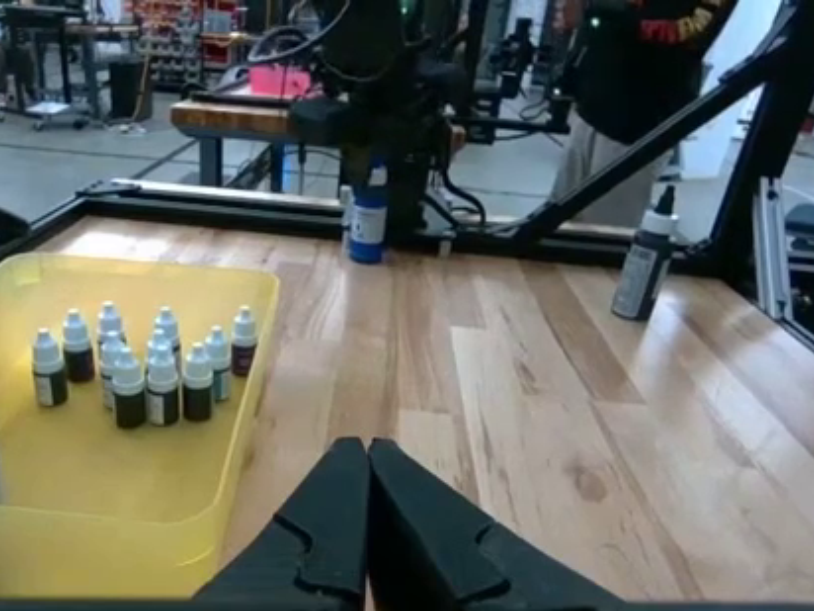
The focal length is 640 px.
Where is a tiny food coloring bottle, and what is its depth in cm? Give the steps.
Position in the image: (48, 362)
Edge pixels: (42, 328), (53, 405)
Span in pixels = √((53 - 42)² + (405 - 328)²) = 78 px
Physical span ≈ 4.8 cm
Distance from the camera = focal length · physical span / span in pixels = 640 · 4.8 / 78 = 39.4 cm
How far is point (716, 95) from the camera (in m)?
0.64
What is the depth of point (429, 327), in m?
0.54
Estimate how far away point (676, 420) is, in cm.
43.3
